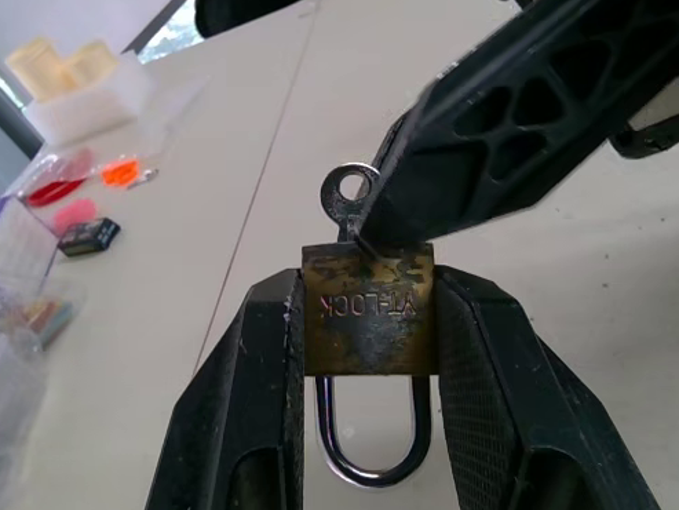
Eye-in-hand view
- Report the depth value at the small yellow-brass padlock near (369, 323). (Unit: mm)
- 95 millimeters.
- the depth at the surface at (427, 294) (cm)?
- 9.4 centimeters.
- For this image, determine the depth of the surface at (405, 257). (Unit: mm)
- 94 millimeters.
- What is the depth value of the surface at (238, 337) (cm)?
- 7.1 centimeters.
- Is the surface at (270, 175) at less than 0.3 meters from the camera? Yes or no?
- No.
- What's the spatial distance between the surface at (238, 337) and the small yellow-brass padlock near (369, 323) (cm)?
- 3.0 centimeters.
